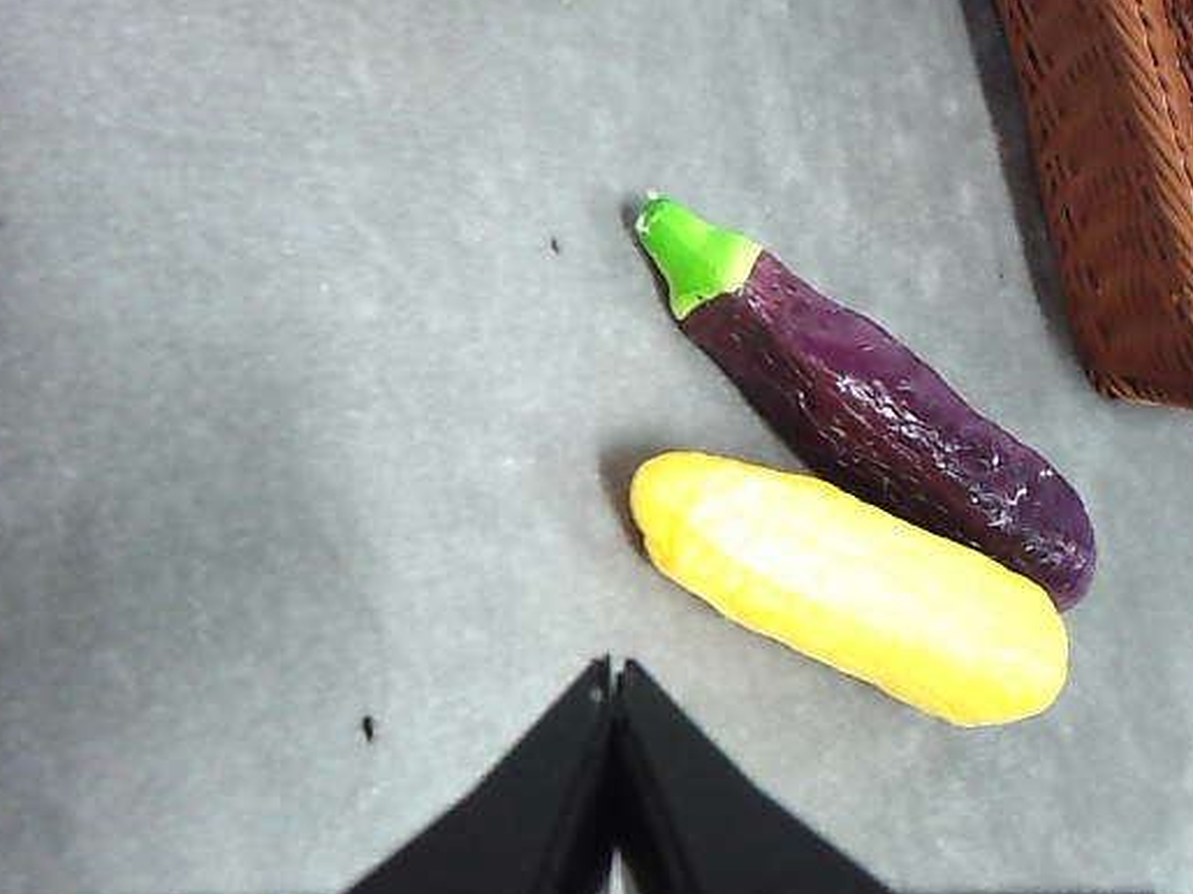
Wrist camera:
[request] Grasp planning: width of the corn @ <814, 568>? (in centimeters) Round it.
[reply] 4 centimeters
[request] Depth estimate for the eggplant @ <865, 413>, please. (in centimeters) Round it.
[reply] 27 centimeters
[request] Give me the range from the camera to the corn @ <814, 568>. (in centimeters) Round it.
[reply] 24 centimeters
